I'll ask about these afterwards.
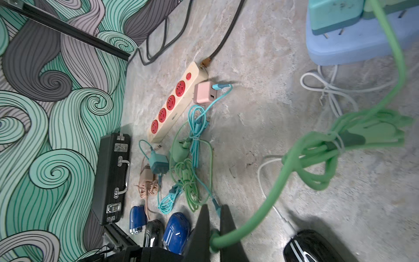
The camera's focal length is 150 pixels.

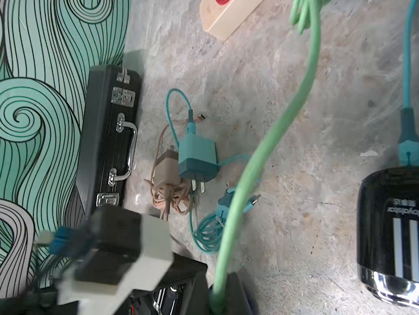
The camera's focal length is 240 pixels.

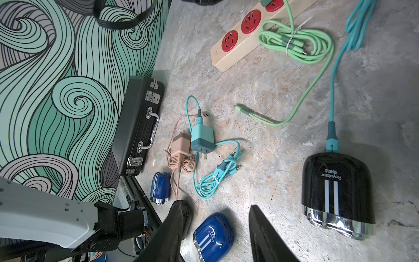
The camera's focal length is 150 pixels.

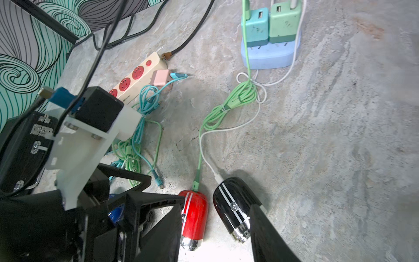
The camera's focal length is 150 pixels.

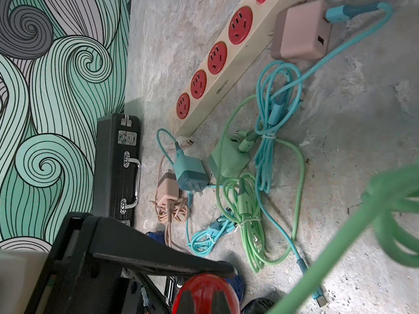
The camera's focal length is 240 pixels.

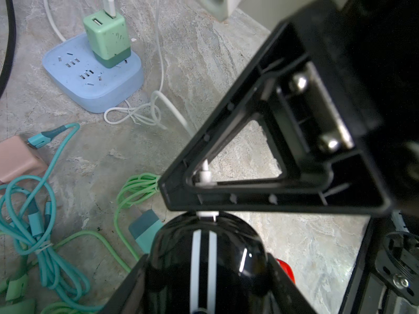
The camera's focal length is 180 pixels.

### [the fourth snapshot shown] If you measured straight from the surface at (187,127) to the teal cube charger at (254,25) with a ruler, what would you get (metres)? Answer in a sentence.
The straight-line distance between the surface at (187,127) and the teal cube charger at (254,25) is 0.202 m.

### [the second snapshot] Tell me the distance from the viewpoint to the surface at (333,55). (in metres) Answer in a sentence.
Relative to the camera, the surface at (333,55) sits at a depth of 0.188 m.

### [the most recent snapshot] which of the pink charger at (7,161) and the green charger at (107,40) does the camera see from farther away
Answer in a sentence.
Comparing how far the pink charger at (7,161) and the green charger at (107,40) are from the camera, the farther is the green charger.

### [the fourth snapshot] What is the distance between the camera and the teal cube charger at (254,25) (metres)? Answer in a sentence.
The teal cube charger at (254,25) has a depth from the camera of 0.229 m.

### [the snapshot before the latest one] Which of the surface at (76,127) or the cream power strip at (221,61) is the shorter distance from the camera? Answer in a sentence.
Depth-wise, of the surface at (76,127) and the cream power strip at (221,61), the nearer is the cream power strip at (221,61).

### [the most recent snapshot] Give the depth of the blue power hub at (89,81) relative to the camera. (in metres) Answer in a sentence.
The blue power hub at (89,81) lies at roughly 0.218 m from the camera.

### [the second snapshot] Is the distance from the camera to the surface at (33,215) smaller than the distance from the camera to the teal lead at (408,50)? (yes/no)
no

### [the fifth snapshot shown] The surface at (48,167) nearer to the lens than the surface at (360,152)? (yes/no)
no

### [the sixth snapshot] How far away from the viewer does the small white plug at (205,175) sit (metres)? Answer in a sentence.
The range from the camera to the small white plug at (205,175) is 0.081 m.

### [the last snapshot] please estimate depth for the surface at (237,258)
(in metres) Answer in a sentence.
The z-distance from the camera to the surface at (237,258) is 0.069 m.

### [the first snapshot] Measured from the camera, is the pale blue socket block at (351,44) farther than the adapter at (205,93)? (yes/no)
no

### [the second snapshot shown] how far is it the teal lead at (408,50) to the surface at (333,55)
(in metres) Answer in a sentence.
From the teal lead at (408,50) to the surface at (333,55) it is 0.049 m.

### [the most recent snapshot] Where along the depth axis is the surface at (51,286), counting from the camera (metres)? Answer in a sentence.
The estimated depth of the surface at (51,286) from the camera is 0.158 m.

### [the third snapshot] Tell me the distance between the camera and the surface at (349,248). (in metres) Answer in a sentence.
The camera sees the surface at (349,248) at a depth of 0.150 m.

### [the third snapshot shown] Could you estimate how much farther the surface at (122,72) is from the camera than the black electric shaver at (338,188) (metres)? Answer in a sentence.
The distance from the camera to the surface at (122,72) exceeds that to the black electric shaver at (338,188) by 0.425 m.

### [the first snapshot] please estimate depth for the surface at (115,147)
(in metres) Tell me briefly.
The surface at (115,147) sits 0.536 m from the camera.

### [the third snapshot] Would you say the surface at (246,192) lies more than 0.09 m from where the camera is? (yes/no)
yes

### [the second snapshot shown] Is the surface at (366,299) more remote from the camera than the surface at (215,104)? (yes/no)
no

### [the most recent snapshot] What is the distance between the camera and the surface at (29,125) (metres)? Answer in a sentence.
The z-distance from the camera to the surface at (29,125) is 0.214 m.

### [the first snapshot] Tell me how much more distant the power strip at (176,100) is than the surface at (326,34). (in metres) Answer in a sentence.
The range offset of the power strip at (176,100) beyond the surface at (326,34) is 0.188 m.

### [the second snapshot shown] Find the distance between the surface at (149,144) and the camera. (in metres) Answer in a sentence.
Judging by eye, the surface at (149,144) is 0.443 m from the camera.

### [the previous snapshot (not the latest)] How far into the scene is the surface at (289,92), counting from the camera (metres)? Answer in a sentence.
Along the camera's viewing axis, the surface at (289,92) is 0.238 m out.

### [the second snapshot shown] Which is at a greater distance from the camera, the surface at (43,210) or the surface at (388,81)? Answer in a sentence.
Between the surface at (388,81) and the surface at (43,210), the one that lies farther from the camera is the surface at (43,210).

